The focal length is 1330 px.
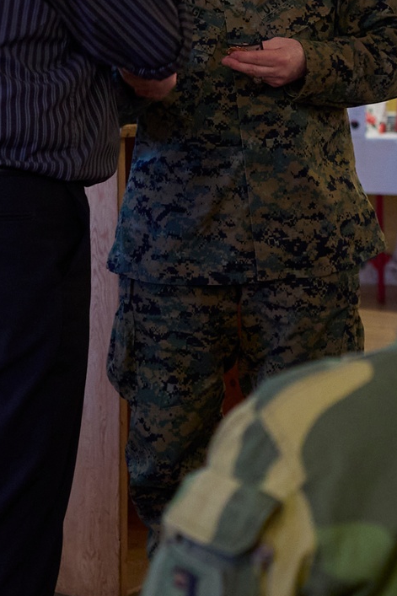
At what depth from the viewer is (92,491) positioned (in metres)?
2.91

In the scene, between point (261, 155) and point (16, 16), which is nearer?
point (16, 16)

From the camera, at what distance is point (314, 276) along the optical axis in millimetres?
2341

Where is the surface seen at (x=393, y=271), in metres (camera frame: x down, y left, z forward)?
(-0.15, -1.08, 7.43)

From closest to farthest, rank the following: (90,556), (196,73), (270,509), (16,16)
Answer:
(270,509), (16,16), (196,73), (90,556)

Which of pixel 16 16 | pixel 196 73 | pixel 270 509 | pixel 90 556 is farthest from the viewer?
pixel 90 556

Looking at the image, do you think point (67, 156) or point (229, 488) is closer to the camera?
point (229, 488)

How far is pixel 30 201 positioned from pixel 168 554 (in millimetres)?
944

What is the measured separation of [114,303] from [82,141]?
993 mm

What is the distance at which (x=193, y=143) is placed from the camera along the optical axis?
2.33m

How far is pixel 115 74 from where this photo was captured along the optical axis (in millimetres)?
2027

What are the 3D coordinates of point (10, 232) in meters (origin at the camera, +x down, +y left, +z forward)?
(-0.09, 0.26, 1.82)

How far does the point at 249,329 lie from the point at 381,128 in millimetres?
4739

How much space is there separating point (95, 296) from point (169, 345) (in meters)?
0.58

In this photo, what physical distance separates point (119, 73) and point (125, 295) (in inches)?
19.8

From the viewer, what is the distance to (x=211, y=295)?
233 centimetres

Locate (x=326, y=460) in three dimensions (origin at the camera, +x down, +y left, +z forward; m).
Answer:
(0.11, -0.09, 0.94)

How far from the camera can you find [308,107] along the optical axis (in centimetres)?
236

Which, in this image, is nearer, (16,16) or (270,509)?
(270,509)

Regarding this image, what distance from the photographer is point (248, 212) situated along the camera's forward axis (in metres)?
2.31

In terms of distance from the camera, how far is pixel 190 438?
2.38m

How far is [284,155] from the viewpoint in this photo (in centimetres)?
233

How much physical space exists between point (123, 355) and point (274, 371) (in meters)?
0.27
